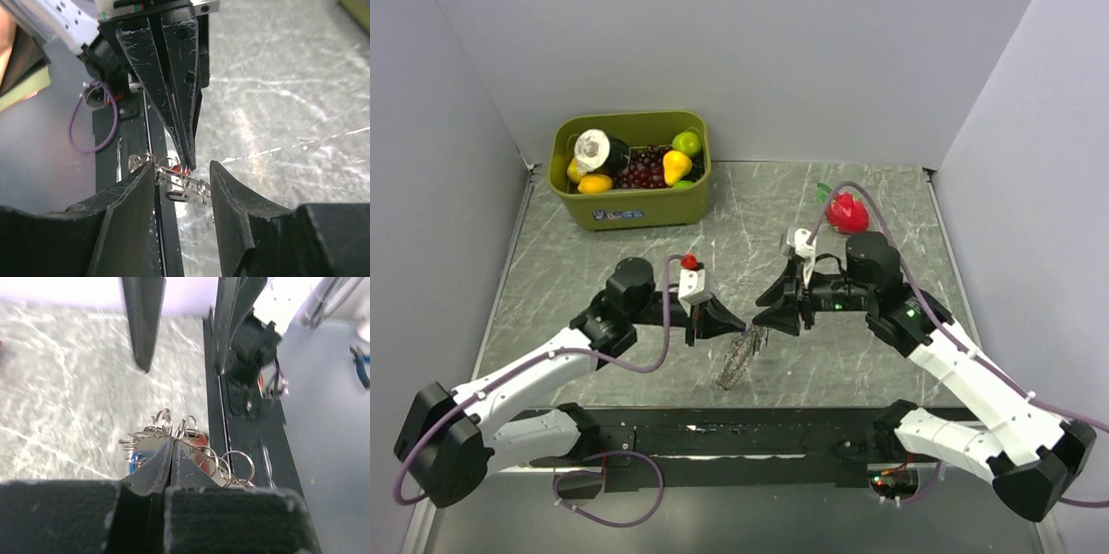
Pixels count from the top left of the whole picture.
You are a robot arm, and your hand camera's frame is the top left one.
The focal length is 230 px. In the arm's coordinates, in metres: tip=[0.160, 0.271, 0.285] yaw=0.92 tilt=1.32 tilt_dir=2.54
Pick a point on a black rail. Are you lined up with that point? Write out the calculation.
Black rail: at (128, 141)
Going straight down, the gripper lands at: (220, 214)
Gap right in the image ≈ -0.186 m
Gap up in the image ≈ 0.152 m
Image right, in the arm's axes = (cos(yaw), sin(yaw)) = (cos(0.92), sin(0.92)) = (0.606, 0.796)
Image up, in the arm's axes = (-sin(yaw), cos(yaw)) = (-0.796, 0.606)
Move = gap right × image right + gap up × image up = -0.186 × (0.606, 0.796) + 0.152 × (-0.796, 0.606) = (-0.234, -0.056) m
Goal = tip + move = (0.160, 0.271) + (-0.234, -0.056) = (-0.074, 0.215) m
Length of the move = √((-0.234)² + (-0.056)²) = 0.241 m
Lined up (within 0.02 m)? 0.241 ≥ 0.02, so no
